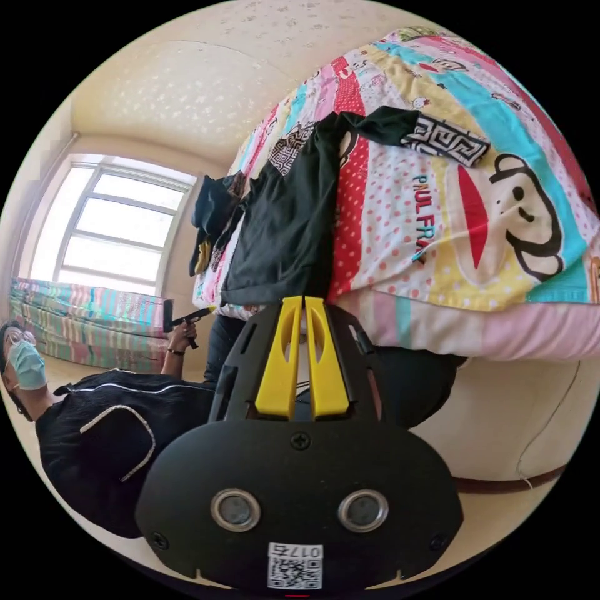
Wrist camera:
How much is the distance from the point at (301, 214) to the point at (395, 286)?
a. 96.9 cm b. 186.1 cm c. 50.4 cm d. 26.3 cm
d
How far into the scene is the point at (395, 286), counting from the camera?
a. 10.5 cm b. 30.6 cm c. 6.2 cm d. 17.9 cm
d
Estimate depth: the point at (301, 214).
a. 19.1 cm b. 34.6 cm
b
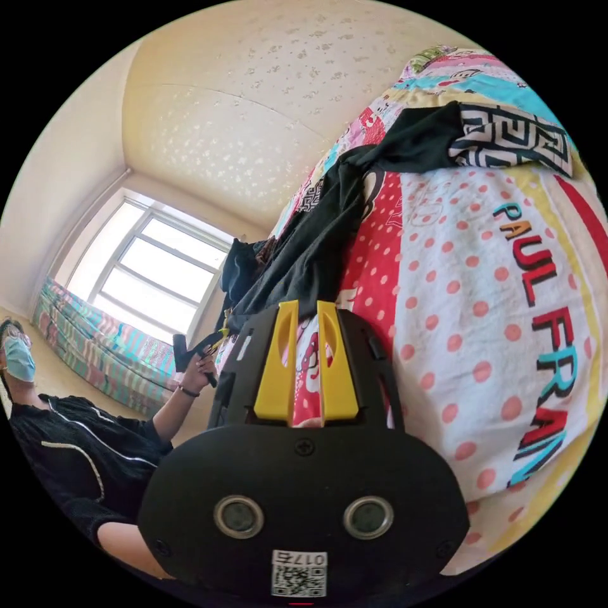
How much is the distance from the point at (242, 204) to the point at (164, 386)?
a. 106.0 cm b. 193.9 cm c. 57.9 cm d. 354.8 cm
b
How far into the scene is the point at (159, 289), counting from the camera?
a. 236.7 cm b. 149.5 cm
b
Estimate depth: the point at (423, 389).
a. 27.4 cm b. 13.3 cm c. 56.4 cm d. 6.4 cm
d
